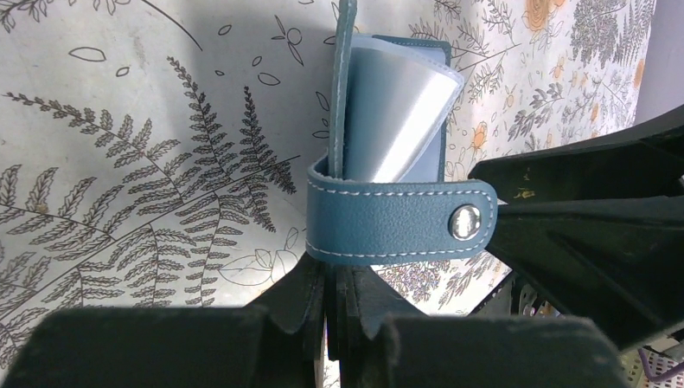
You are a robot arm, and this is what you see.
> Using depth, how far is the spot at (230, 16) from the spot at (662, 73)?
The spot at (230, 16) and the spot at (662, 73) sit about 25.7 in from each other.
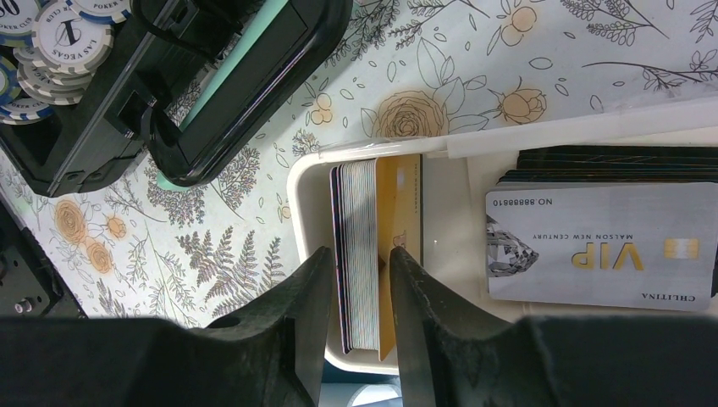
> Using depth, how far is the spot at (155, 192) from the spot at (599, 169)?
The spot at (155, 192) and the spot at (599, 169) sit about 10.9 in from each other.
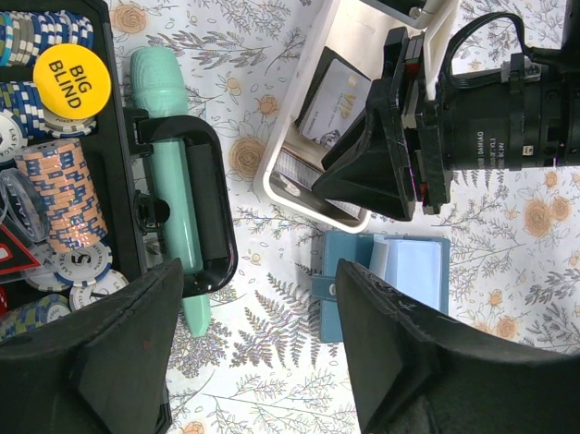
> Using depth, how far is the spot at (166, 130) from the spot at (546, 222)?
The spot at (166, 130) and the spot at (546, 222) sit about 18.2 in from each other.
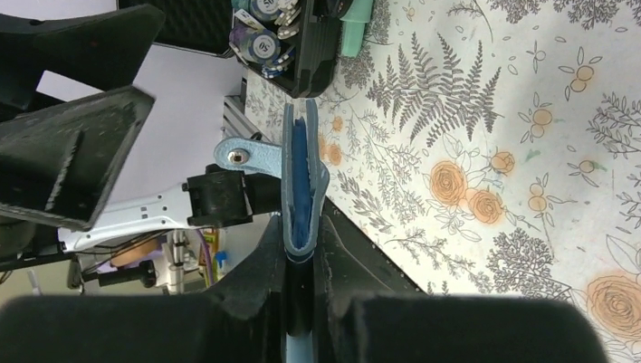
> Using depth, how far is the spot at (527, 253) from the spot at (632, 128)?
The spot at (527, 253) and the spot at (632, 128) sit about 4.3 in from each other.
